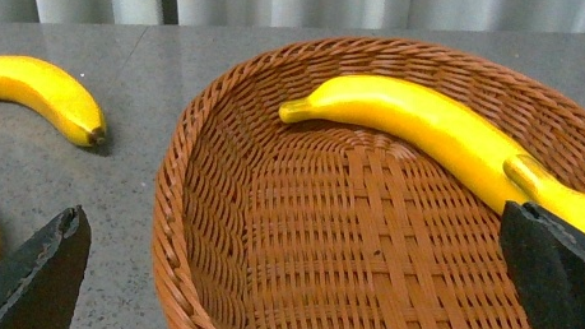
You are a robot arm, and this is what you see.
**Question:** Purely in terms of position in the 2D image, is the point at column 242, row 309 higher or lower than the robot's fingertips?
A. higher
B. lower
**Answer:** B

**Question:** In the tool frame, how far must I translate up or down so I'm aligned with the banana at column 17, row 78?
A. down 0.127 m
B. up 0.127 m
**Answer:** A

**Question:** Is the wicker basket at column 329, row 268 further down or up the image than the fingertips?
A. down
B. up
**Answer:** A

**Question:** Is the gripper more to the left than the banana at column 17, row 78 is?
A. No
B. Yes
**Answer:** A

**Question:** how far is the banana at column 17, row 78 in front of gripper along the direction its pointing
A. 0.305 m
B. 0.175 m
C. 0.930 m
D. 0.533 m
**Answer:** A

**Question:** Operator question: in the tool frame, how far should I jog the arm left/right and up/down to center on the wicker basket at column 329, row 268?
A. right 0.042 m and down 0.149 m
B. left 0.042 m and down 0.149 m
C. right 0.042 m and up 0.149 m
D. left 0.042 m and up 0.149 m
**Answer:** A

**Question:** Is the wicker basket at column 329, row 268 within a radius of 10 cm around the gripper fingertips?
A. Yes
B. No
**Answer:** B

